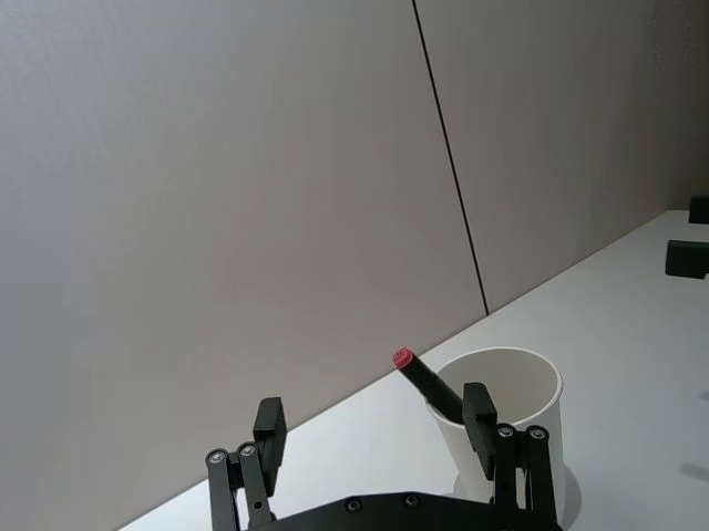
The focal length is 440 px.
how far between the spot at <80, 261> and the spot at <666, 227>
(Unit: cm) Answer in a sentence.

distance from the spot at <80, 261> to the spot at <666, 227> is roughly 83.2 centimeters

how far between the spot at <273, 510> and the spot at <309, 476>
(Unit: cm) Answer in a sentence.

distance from the spot at <273, 510> to the spot at <309, 476> is roughly 4.5 centimeters

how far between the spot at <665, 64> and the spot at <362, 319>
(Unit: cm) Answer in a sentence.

distance from the spot at <665, 64> to the spot at <362, 319> is roughly 65.9 centimeters

